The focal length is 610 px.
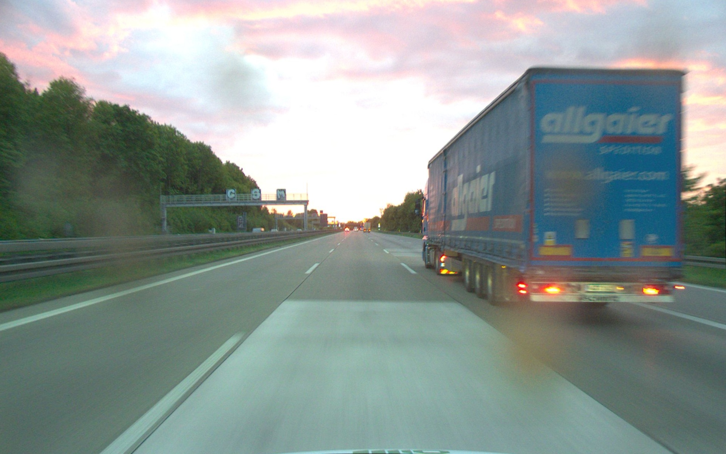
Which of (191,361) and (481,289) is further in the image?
(481,289)

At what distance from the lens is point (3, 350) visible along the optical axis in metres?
7.34

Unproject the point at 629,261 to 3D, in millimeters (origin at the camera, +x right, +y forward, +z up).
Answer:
(3713, 8722, -513)

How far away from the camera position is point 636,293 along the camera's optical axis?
8.94 meters

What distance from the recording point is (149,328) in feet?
29.6

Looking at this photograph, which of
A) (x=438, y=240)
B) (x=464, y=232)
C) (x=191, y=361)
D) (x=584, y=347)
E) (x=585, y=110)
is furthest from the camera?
(x=438, y=240)

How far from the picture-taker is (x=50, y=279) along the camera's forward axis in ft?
46.1

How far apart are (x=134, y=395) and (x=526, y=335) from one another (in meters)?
5.41

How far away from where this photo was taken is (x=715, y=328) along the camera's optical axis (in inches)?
373

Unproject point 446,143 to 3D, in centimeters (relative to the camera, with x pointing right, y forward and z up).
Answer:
(237, 1872, 234)

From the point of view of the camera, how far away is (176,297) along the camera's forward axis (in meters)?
13.0

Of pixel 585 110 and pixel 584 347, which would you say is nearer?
pixel 584 347

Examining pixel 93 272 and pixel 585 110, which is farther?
pixel 93 272

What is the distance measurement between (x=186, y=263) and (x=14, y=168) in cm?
5039

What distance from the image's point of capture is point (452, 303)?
12.3 m

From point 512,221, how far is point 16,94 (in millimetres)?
69305

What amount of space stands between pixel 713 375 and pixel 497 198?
20.3 feet

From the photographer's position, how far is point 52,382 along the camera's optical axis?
5.86 metres

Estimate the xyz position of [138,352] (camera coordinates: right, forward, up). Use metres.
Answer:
(-2.77, 7.32, -1.47)

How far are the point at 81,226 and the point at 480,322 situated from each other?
230 ft

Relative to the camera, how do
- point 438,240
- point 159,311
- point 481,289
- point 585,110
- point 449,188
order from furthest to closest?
point 438,240
point 449,188
point 481,289
point 159,311
point 585,110

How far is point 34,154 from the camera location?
79300 millimetres

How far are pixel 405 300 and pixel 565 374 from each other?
6649mm
